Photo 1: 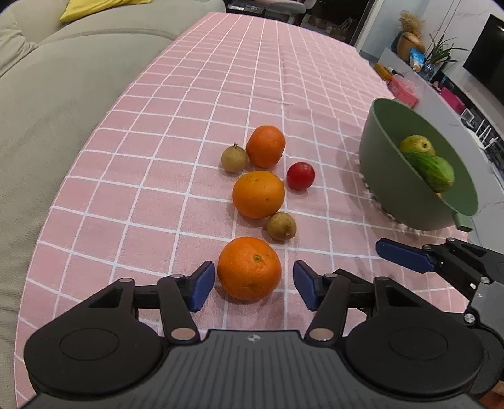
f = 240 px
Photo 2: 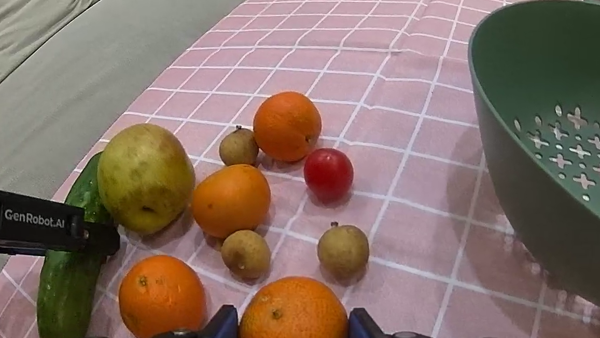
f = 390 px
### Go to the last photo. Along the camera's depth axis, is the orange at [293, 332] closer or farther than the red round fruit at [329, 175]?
closer

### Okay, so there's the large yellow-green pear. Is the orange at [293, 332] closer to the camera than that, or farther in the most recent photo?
closer

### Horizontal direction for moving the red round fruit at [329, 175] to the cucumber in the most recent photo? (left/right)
left

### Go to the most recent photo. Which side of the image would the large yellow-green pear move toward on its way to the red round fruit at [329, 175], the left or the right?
right

